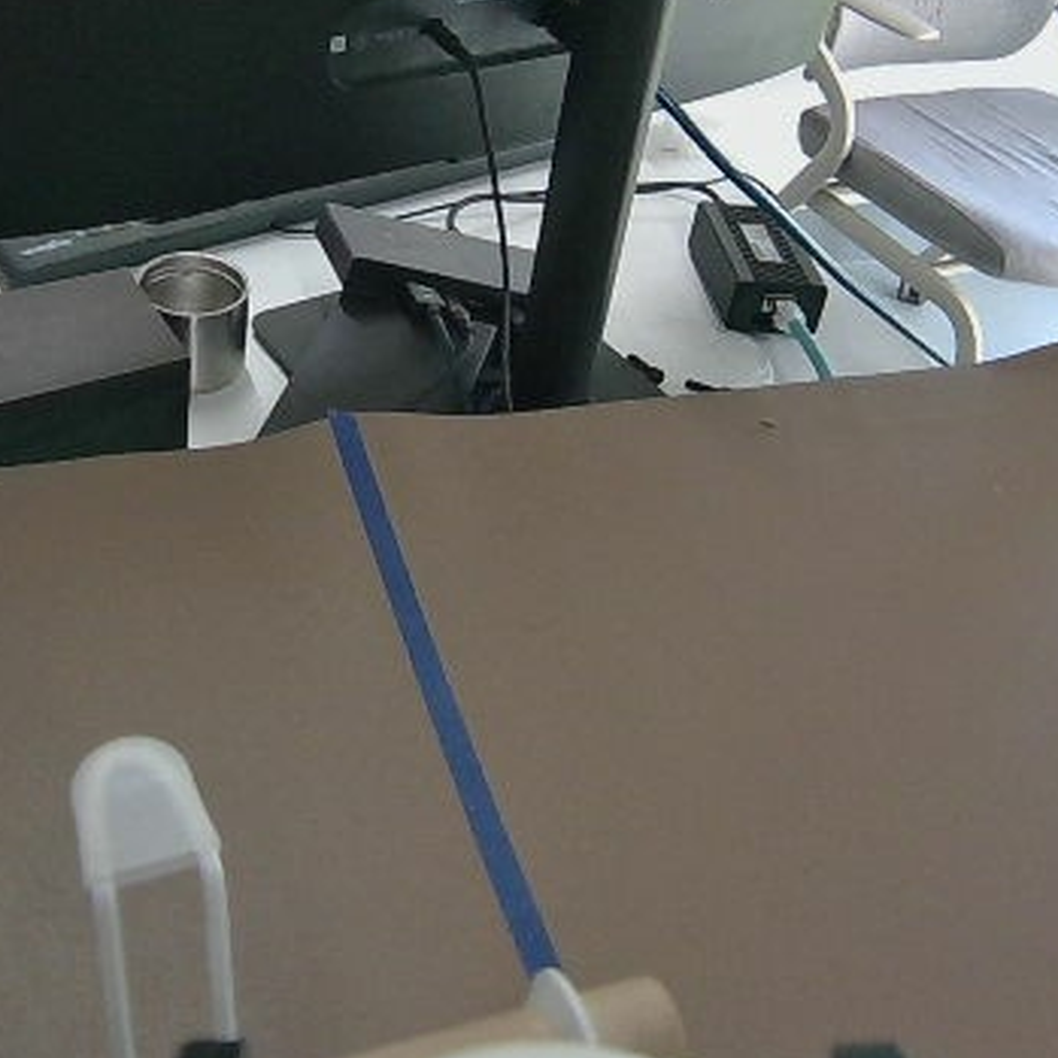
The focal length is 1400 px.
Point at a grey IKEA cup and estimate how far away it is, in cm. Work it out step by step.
Pixel: (189, 286)
Endpoints: (177, 251), (238, 373)
Size in the image = sqrt((238 - 177)^2 + (373 - 251)^2) = 136 px
Physical size: about 7.1 cm
Distance = focal length * physical size / size in the image = 1400 * 7.1 / 136 = 73.1 cm
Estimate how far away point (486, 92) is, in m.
0.657
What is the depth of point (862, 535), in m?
0.530
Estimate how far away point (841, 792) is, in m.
0.433
